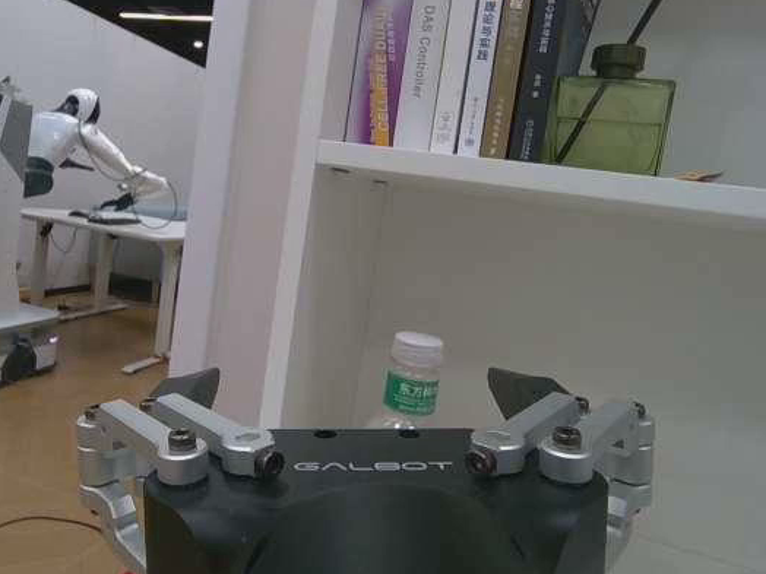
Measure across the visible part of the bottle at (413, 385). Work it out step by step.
Physical size ~ 3.9 cm
Endpoints: (386, 377), (435, 392)
Size in the image = sqrt((435 - 386)**2 + (392 - 377)**2) = 51 px
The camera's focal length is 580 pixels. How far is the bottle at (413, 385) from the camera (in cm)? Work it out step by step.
Distance from the camera = focal length * physical size / size in the image = 580 * 3.9 / 51 = 44.4 cm
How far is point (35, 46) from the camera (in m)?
3.65
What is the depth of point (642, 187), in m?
0.37
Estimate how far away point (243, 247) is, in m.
0.73
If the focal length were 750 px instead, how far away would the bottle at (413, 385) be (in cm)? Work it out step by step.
Distance from the camera = focal length * physical size / size in the image = 750 * 3.9 / 51 = 57.4 cm
